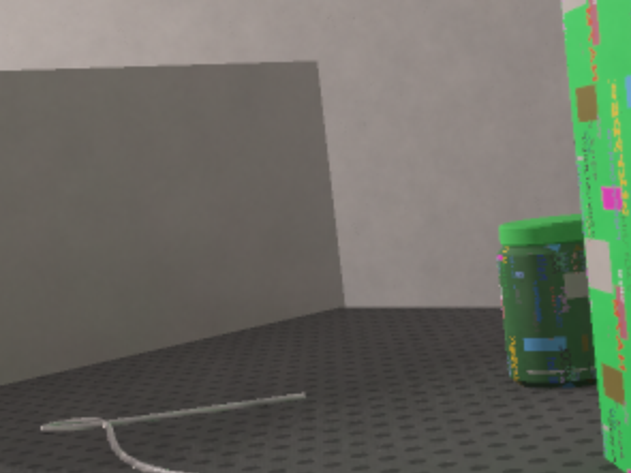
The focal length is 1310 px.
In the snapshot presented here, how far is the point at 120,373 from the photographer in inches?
47.58

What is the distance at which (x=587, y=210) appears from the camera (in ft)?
2.18

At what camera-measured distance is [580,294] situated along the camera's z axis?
0.88 meters

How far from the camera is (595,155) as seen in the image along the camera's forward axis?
0.64 metres

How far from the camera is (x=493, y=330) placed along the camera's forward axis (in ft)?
3.94

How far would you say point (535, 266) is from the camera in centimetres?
88.0
